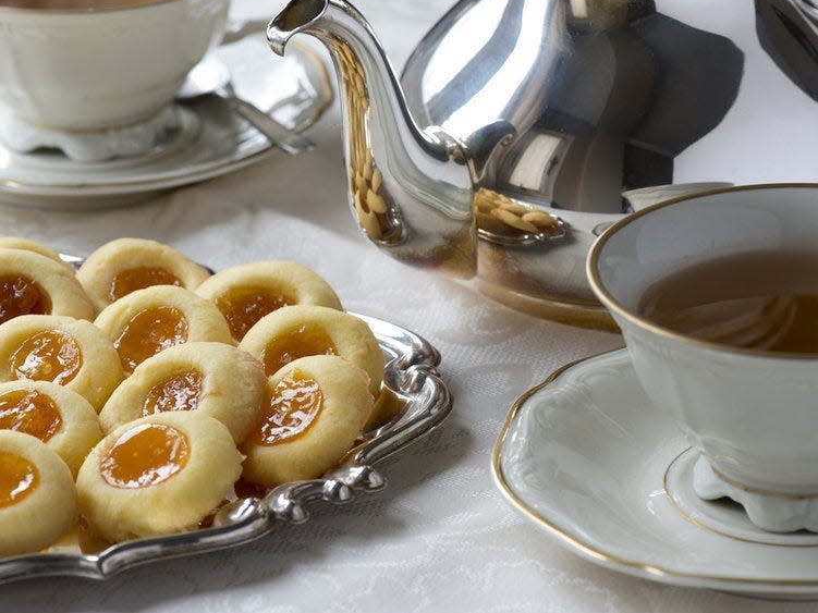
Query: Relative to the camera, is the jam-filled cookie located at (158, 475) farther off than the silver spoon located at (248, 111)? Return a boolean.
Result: false
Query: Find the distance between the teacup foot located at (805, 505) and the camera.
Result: I'd estimate 0.455 m.
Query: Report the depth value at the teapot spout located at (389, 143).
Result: About 0.543 m.
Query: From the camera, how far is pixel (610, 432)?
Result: I'd estimate 0.489 m.
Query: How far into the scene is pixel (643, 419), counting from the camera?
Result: Its depth is about 0.494 m.
